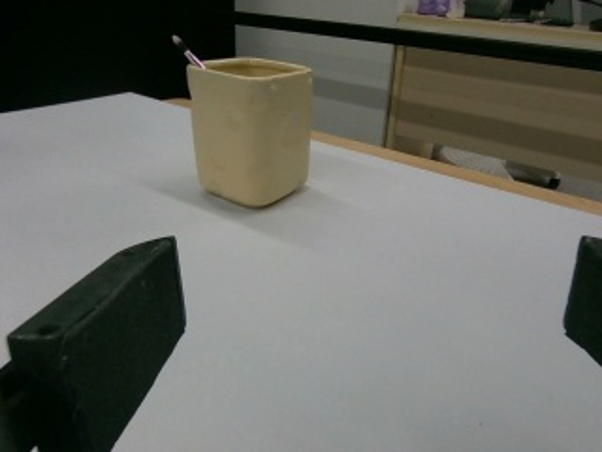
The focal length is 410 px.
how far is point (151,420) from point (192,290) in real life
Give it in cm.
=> 9.0 centimetres
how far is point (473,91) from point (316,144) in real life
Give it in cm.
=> 106.8 centimetres
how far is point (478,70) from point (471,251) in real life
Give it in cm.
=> 122.5 centimetres
